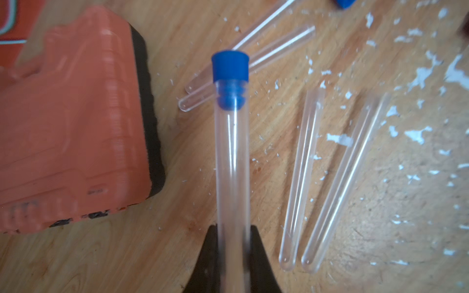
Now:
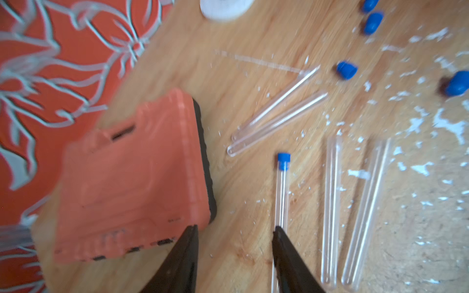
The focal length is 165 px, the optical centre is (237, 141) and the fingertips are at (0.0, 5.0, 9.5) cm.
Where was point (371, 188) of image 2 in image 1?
[351, 158]
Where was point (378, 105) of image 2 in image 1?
[379, 48]
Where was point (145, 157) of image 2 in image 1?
[60, 107]
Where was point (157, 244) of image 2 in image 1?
[88, 216]
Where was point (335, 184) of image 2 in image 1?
[308, 151]
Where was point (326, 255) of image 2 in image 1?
[288, 232]
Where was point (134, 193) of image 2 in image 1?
[47, 155]
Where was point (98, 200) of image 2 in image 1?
[3, 162]
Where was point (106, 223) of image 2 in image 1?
[14, 192]
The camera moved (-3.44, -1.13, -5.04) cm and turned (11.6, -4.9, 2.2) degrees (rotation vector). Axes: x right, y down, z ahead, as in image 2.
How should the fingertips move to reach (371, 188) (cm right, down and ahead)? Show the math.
In image 1: (351, 158)
Lens distortion: small
With the camera's turn undone = (351, 158) rotated by (-11.6, 4.9, -2.2) degrees = (380, 190)
Disparity in x = 380 − 371 = 9 px, too small to triangulate
Estimated depth ≈ 17.7 cm
Right of the camera ≈ 14.4 cm
Down from the camera ≈ 4.8 cm
From the fingertips = (right, down, depth) − fingertips = (14.4, 4.8, 17.7) − (0.0, 5.0, 9.5) = (14.4, -0.2, 8.2) cm
Between the fingers? no
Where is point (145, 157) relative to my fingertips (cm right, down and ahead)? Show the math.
In image 1: (60, 107)
Lens distortion: small
With the camera's turn undone = (60, 107) rotated by (-11.6, 4.9, -2.2) degrees = (90, 148)
Disparity in x = 90 − 145 = -55 px
Pixels from centre = 90 − 237 = -147 px
Depth = (focal length × move right − pixels from centre × move ahead) / disparity = (165 × (-3.44) − (-147) × (-5.04)) / (-55) = (-567.6 − 740.88) / (-55) = -1308.48 / (-55) = 23.8 cm
Right of the camera = (x − centre x) × depth / focal length = (145 − 237) × 23.8 / 165 = -13.3 cm
Down from the camera = (y − centre y) × depth / focal length = (157 − 141) × 23.8 / 165 = 2.3 cm
From the fingertips = (right, down, depth) − fingertips = (-13.3, 2.3, 23.8) − (0.0, 5.0, 9.5) = (-13.3, -2.7, 14.3) cm
Between the fingers? no
